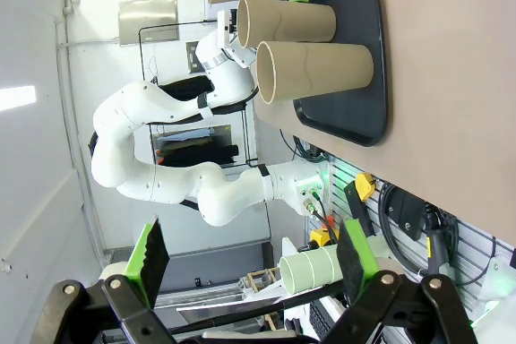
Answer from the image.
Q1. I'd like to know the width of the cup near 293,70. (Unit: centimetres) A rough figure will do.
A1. About 7 cm, judging by the image.

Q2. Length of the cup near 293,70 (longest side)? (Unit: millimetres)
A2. Maybe 171 mm.

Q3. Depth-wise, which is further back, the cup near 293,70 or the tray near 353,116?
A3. Looks like the tray.

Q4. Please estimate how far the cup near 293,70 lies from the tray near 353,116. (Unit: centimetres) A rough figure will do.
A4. Straight line: 18 cm.

